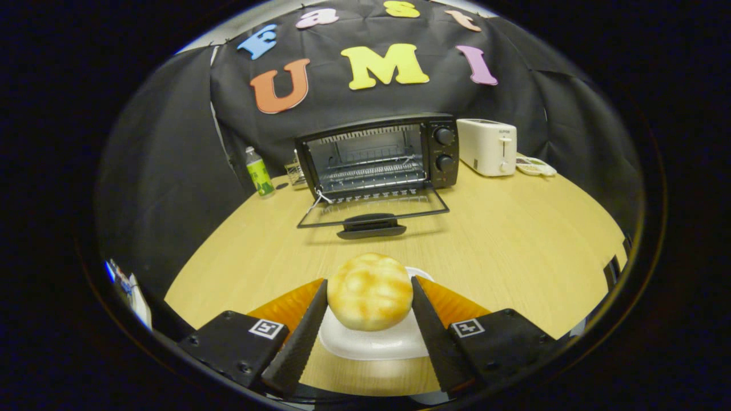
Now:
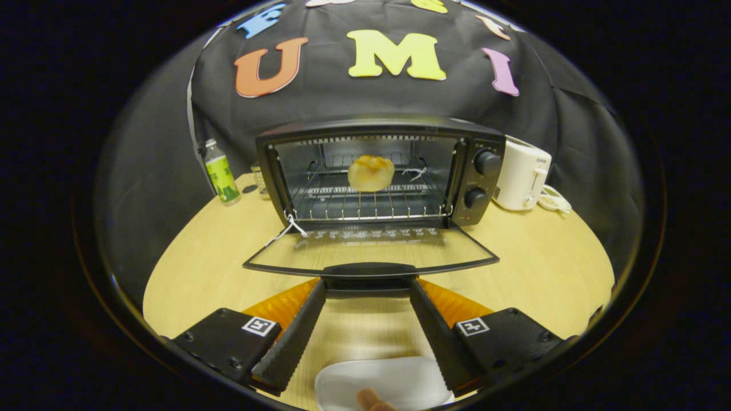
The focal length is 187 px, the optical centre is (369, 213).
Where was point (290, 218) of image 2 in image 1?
[319, 192]
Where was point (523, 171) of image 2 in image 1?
[491, 142]
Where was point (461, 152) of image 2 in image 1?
[424, 132]
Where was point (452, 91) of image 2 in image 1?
[436, 90]
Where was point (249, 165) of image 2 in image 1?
[280, 168]
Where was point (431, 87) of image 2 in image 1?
[418, 89]
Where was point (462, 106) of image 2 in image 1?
[447, 102]
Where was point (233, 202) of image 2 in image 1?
[269, 196]
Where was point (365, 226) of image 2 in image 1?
[369, 191]
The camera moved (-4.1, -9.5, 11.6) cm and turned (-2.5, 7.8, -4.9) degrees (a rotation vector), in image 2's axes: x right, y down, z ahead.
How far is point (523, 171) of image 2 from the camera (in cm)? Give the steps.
In image 1: (491, 142)
Lens distortion: too large to triangulate
Depth ~ 26.4 cm
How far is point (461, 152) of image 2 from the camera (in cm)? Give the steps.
In image 1: (424, 132)
Lens distortion: too large to triangulate
Depth ~ 20.4 cm
